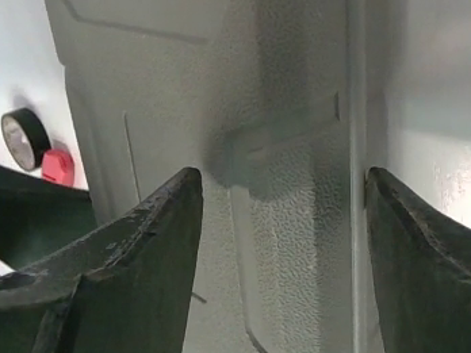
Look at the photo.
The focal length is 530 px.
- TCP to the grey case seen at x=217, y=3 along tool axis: 2.0 centimeters.
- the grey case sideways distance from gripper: Left: 1.5 centimeters.
